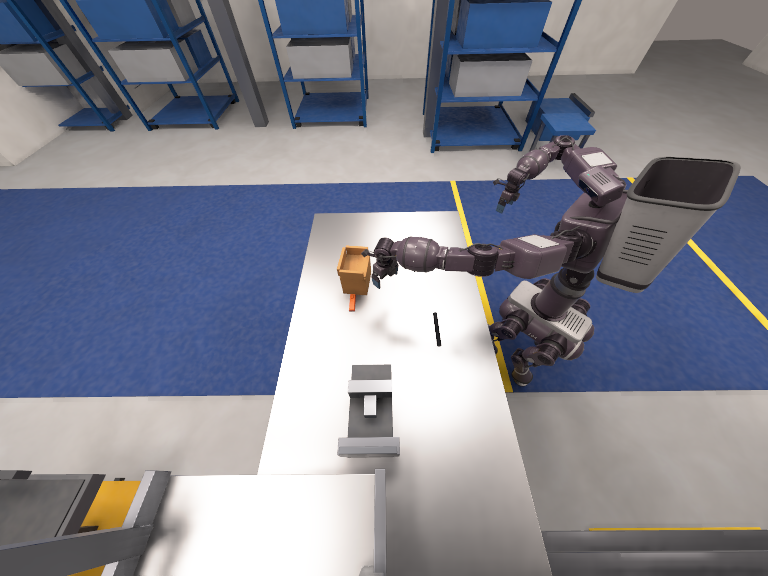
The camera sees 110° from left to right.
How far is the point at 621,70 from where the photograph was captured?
210.03 inches

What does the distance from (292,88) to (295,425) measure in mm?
6197

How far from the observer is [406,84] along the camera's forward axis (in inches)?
205.87

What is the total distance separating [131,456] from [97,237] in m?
2.416

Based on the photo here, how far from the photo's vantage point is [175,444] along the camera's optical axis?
5.638 feet

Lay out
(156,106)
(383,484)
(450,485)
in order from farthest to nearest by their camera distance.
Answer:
(156,106) → (450,485) → (383,484)

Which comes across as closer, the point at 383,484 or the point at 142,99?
the point at 383,484

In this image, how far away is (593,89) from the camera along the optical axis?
4939mm

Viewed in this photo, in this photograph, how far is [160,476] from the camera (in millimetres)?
772

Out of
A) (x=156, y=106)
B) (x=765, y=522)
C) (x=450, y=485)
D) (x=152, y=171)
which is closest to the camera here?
(x=450, y=485)

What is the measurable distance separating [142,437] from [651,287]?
403.0 cm

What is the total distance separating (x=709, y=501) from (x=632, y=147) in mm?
4150

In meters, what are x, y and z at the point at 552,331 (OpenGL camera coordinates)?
(0.943, -0.243, -1.522)

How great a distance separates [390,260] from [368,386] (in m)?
0.479

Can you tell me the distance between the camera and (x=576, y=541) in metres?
1.337

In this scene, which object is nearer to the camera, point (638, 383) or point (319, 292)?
point (319, 292)

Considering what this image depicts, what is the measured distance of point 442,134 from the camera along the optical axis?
150.70 inches

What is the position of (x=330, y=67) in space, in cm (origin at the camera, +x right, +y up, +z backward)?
(-71.9, 296.3, -365.4)

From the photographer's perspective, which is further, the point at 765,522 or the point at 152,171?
the point at 152,171

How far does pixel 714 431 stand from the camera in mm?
1712

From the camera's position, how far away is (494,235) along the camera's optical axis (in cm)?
276.1

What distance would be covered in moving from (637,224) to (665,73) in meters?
7.601

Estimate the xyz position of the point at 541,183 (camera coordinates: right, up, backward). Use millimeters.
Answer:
(1893, 1256, -3268)
